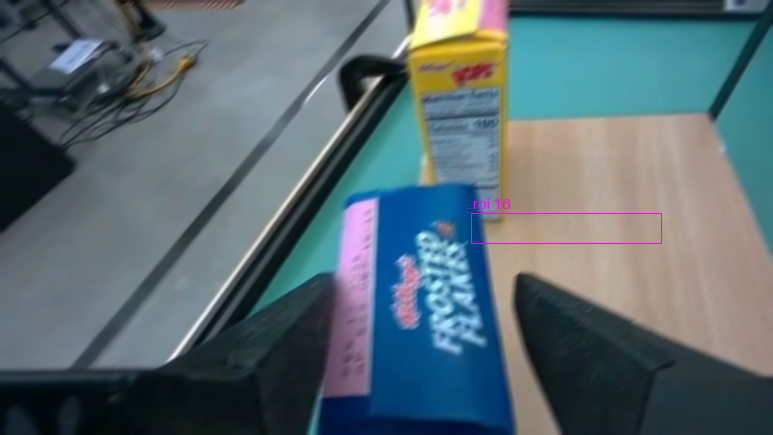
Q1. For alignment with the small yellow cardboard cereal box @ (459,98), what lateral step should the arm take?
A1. My estimate is 21 millimetres right.

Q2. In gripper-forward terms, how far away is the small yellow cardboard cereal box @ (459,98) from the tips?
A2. Looks like 93 millimetres.

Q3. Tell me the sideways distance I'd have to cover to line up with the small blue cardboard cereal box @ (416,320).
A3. 4 millimetres left, approximately.

